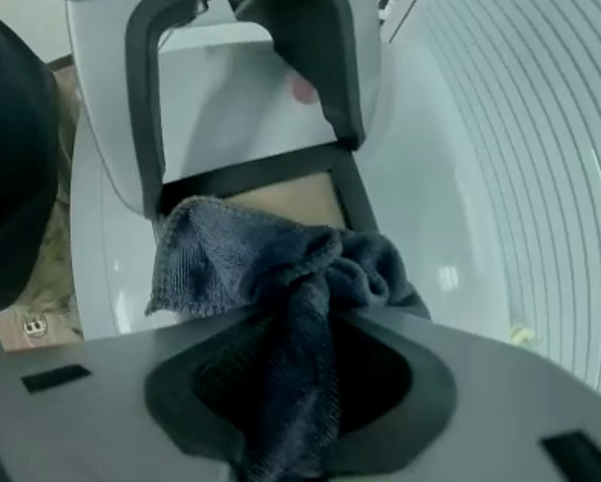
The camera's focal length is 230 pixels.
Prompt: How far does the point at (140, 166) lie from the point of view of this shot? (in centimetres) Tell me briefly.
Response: Depth: 7.6 centimetres.

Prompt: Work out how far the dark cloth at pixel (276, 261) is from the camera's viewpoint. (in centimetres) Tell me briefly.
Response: Estimated at 11.2 centimetres.

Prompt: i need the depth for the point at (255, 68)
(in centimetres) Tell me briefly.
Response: Depth: 12.4 centimetres.

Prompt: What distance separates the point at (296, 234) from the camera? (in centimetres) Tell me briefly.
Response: Looks like 11.4 centimetres.

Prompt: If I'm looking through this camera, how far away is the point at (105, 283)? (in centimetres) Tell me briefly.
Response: About 11.2 centimetres from the camera.

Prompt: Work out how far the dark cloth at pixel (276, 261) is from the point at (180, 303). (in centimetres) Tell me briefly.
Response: Roughly 5.6 centimetres in a straight line.

